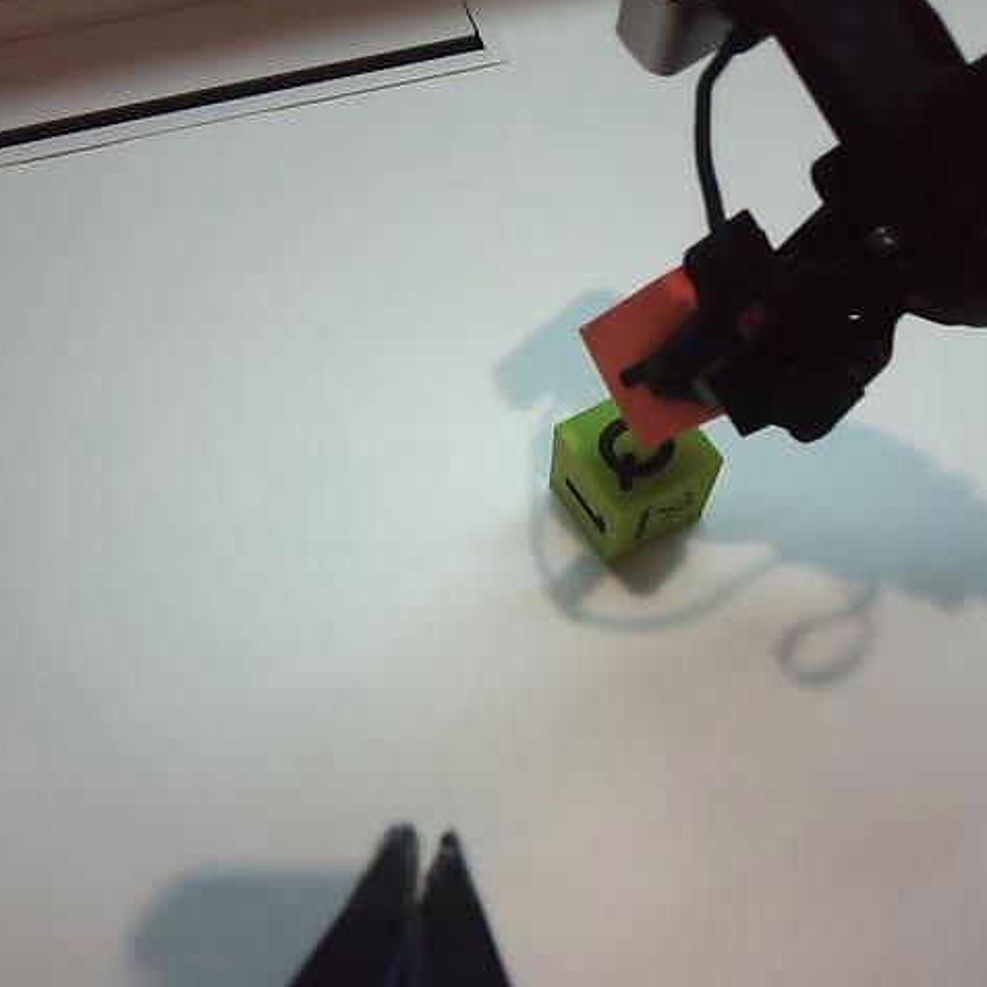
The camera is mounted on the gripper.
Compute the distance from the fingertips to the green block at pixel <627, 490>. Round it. That's about 29 cm.
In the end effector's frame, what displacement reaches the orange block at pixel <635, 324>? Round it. You'd move 5 cm right, 3 cm down and 25 cm forward.
